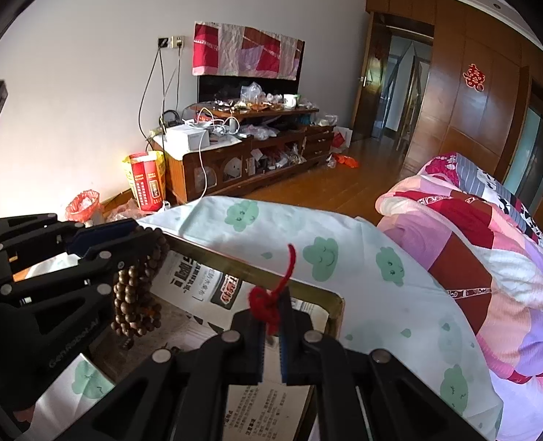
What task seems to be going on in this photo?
The gripper seems to be moving a string of beads into or out of an open container.

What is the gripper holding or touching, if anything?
The gripper appears to be holding a bunched string of brown beads.

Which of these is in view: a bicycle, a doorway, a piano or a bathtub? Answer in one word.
Doorway

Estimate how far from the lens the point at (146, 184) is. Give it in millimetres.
1109

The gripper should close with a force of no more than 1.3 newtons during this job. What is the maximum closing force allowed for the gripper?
The maximum closing force allowed is 1.3 newtons.

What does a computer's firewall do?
A firewall monitors network traffic and blocks connections that its rules do not allow.

